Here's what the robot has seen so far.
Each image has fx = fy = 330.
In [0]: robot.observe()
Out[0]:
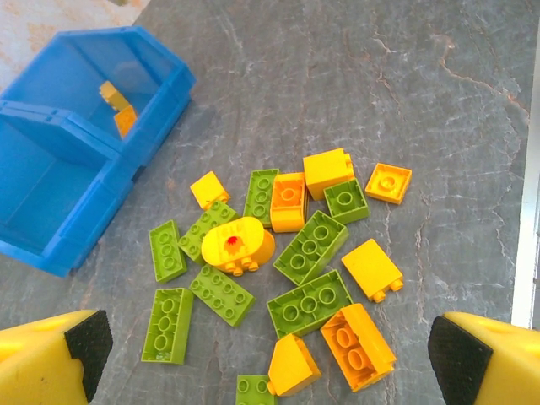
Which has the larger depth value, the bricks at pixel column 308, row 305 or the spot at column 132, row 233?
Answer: I'd go with the spot at column 132, row 233.
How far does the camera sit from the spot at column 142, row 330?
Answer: Close to 32.8 cm.
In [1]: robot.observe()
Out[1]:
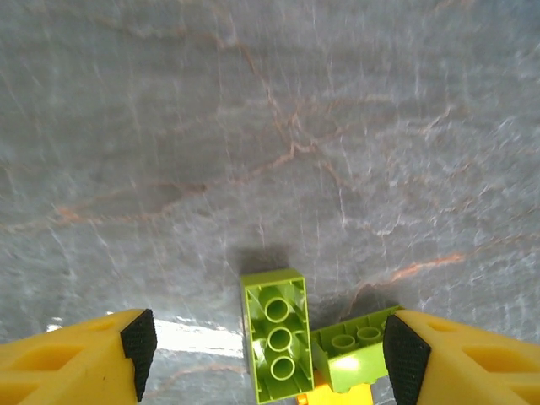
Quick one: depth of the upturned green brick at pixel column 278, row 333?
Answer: Its depth is about 17.8 cm.
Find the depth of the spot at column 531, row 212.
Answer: The spot at column 531, row 212 sits about 22.9 cm away.
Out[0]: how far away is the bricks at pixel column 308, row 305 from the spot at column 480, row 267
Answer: About 13.4 cm, straight-line.
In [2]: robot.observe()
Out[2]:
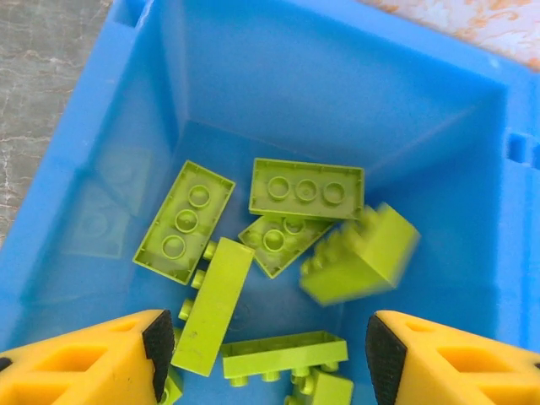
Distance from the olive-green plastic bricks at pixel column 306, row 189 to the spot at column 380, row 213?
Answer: Roughly 5.3 cm in a straight line.
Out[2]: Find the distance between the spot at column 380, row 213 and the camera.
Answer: The depth is 14.6 cm.
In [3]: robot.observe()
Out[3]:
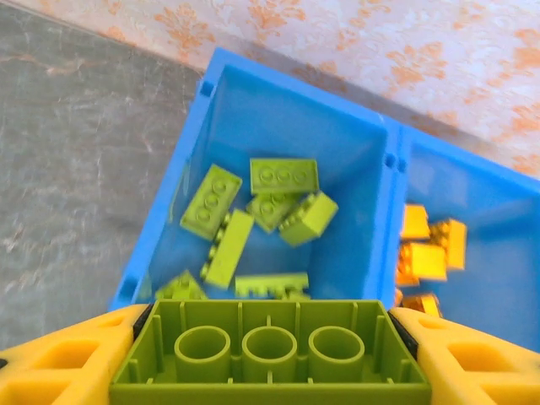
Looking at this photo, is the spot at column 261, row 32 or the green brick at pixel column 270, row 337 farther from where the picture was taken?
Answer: the spot at column 261, row 32
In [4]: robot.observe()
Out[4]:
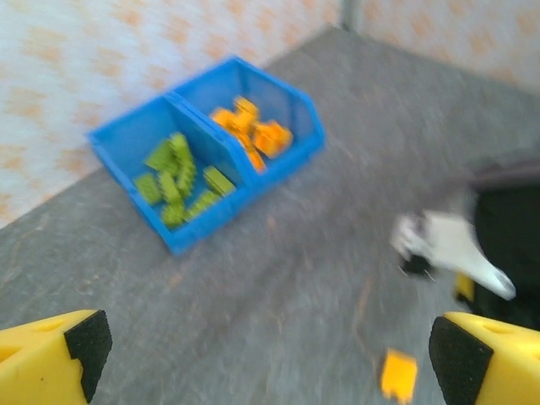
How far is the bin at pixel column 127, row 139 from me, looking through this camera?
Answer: 56.6 cm.
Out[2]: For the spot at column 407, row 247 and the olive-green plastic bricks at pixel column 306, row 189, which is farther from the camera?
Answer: The olive-green plastic bricks at pixel column 306, row 189 is further.
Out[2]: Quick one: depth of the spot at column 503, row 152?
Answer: Roughly 11.9 cm.
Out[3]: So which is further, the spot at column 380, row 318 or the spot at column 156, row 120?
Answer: I think the spot at column 156, row 120.
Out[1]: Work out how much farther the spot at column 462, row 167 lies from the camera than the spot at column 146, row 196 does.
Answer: 4.1 cm more distance.
